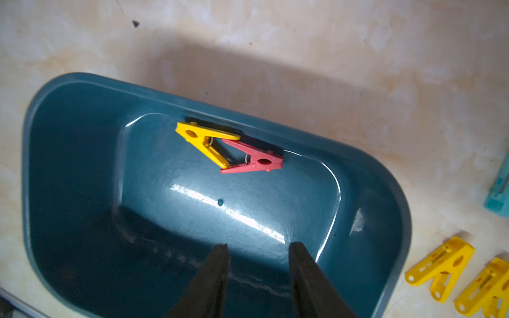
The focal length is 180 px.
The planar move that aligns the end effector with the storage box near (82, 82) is 4 in to the left and 3 in up.
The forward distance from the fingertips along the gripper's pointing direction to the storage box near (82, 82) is 2 in.
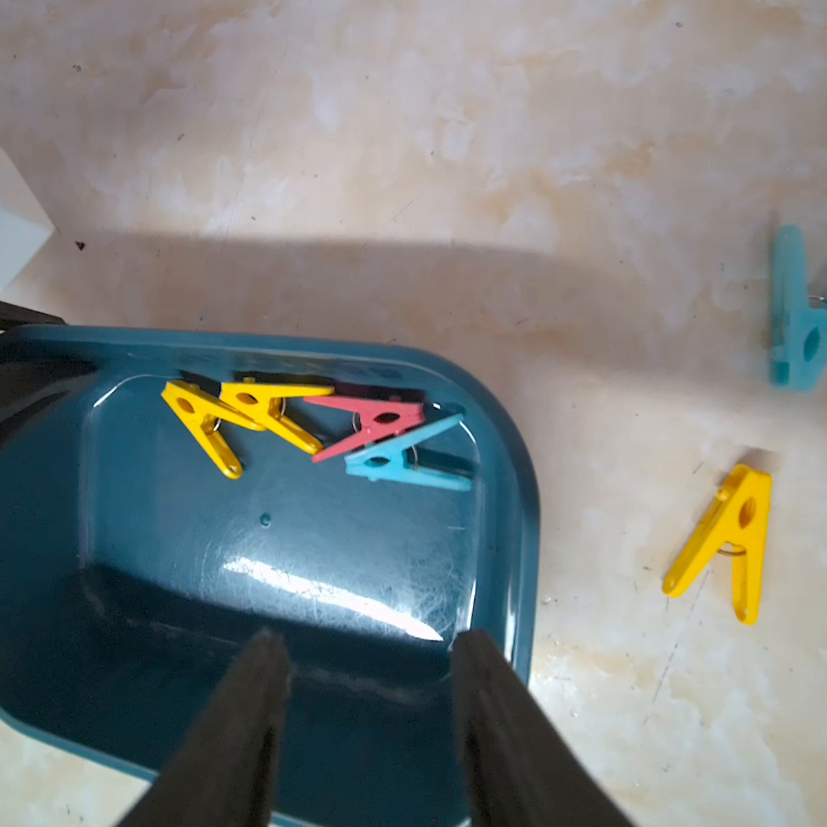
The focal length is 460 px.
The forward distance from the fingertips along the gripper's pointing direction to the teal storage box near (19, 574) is 4 in.
